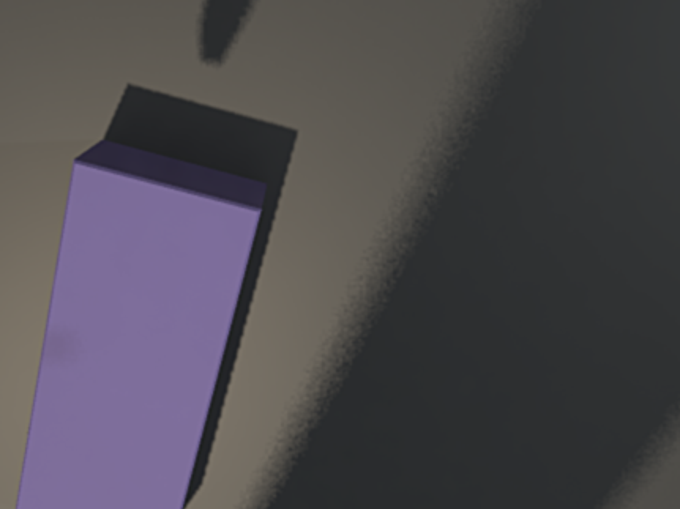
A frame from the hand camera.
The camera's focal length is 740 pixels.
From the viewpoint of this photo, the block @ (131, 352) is 6.6 inches away.
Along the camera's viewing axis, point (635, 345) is 7.9 inches out.
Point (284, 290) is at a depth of 7.5 inches.
